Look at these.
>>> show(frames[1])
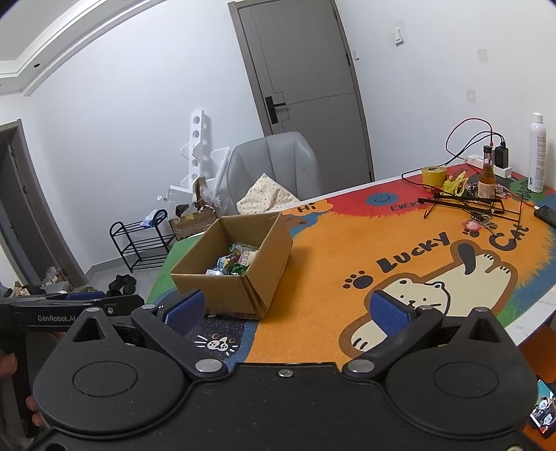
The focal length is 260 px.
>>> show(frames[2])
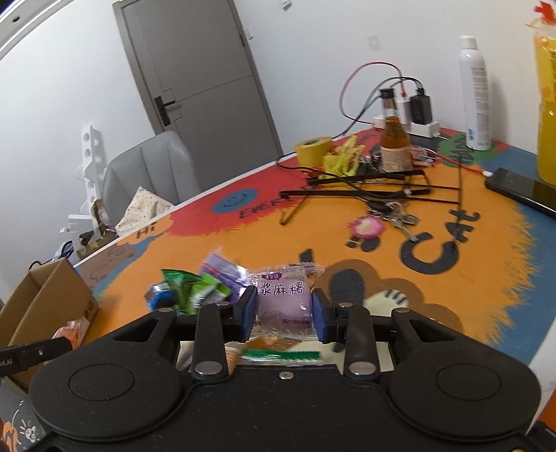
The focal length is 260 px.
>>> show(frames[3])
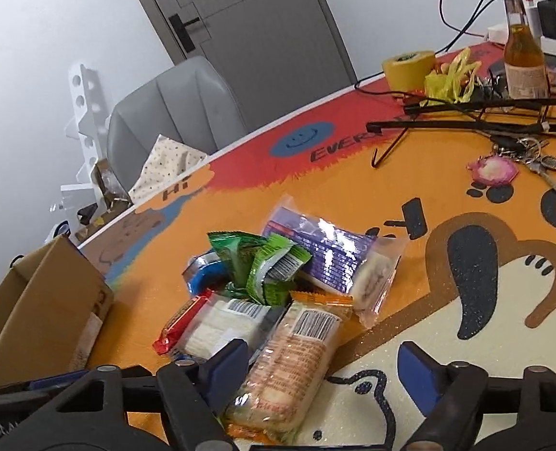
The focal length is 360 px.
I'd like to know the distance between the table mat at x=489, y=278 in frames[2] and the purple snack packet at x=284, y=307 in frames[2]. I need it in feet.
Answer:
0.7
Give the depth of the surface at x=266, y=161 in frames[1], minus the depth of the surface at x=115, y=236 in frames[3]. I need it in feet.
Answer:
2.6
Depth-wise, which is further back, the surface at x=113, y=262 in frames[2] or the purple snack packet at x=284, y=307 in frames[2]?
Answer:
surface at x=113, y=262 in frames[2]
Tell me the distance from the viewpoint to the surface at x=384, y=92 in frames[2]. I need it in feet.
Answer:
1.1
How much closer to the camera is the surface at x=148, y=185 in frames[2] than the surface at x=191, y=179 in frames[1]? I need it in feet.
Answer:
3.1
